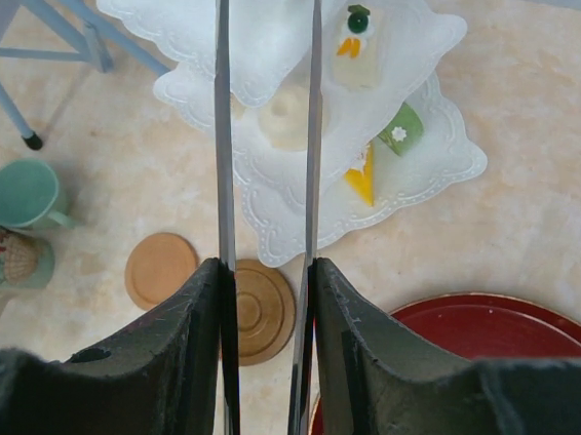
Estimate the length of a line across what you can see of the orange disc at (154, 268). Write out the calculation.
Actual size ≈ 8.9 cm
Endpoints: (127, 291), (188, 243)
Apparent size = √((188 - 127)² + (291 - 243)²) = 78 px
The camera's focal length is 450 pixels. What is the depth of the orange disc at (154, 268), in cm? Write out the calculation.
Depth = focal length · actual size / apparent size = 450 · 8.9 / 78 = 51.3 cm
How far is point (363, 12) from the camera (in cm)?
31.0
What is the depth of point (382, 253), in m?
0.453
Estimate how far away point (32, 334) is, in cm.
53.1
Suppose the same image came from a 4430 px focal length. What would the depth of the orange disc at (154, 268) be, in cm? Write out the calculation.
Depth = focal length · actual size / apparent size = 4430 · 8.9 / 78 = 505.5 cm
